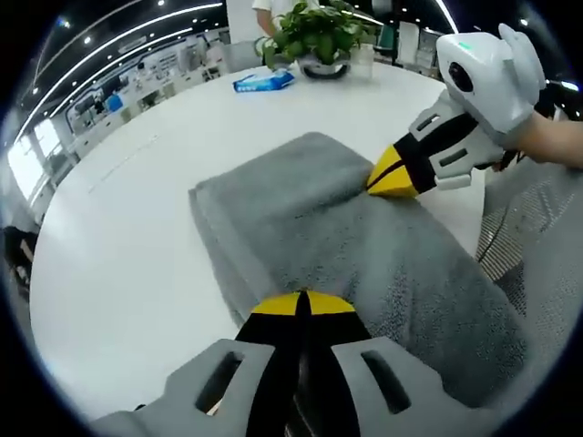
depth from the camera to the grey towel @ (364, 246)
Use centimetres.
About 13.5 centimeters.
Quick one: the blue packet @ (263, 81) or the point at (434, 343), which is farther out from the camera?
I'd go with the blue packet @ (263, 81).
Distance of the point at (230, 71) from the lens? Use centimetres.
I'd estimate 158.7 centimeters.
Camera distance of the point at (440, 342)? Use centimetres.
Depth: 7.8 centimeters.
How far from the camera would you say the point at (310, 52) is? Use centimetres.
Maybe 42.3 centimeters.
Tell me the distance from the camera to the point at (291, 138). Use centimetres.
Depth: 26.4 centimeters.
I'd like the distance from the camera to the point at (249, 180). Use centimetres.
19.7 centimeters.
